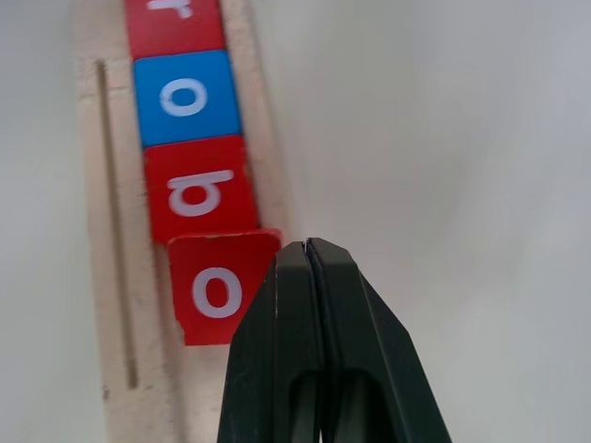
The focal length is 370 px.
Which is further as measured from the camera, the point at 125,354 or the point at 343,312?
the point at 125,354

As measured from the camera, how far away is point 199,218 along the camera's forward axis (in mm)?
112

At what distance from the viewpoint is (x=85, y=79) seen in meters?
0.12

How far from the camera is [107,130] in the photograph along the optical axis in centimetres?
12.0

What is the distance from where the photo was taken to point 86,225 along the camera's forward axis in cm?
11.8

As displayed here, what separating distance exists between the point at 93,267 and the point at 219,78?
0.243 ft

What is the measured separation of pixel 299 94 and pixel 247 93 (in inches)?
0.71

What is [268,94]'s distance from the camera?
129 millimetres

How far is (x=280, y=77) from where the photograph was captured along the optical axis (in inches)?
5.13

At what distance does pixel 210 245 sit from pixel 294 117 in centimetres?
5.5

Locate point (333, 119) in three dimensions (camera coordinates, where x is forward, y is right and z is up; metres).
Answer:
(0.131, 0.013, 0.036)

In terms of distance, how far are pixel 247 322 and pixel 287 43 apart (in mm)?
107

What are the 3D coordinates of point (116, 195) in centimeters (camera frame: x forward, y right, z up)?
(11.5, -5.6, 0.8)

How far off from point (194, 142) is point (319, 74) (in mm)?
52

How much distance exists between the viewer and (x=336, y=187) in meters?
0.12

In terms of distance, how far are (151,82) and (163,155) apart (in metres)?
0.03

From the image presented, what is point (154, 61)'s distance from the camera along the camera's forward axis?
12.5cm

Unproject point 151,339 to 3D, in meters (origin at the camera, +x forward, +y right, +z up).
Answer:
(0.105, -0.041, -0.034)

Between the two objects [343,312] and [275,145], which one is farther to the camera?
[275,145]

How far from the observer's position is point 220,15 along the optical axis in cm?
13.2
